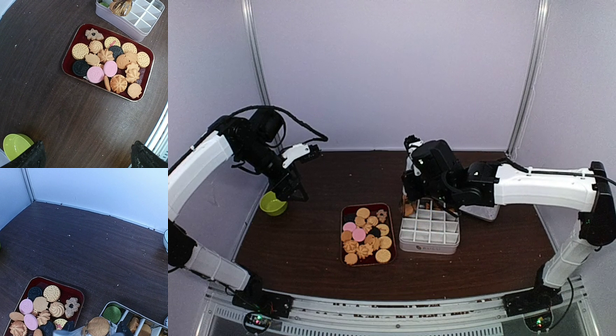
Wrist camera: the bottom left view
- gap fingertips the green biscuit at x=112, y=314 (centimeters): 19.4
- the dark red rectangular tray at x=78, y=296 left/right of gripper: left
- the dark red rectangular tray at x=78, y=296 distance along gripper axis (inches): 7.6
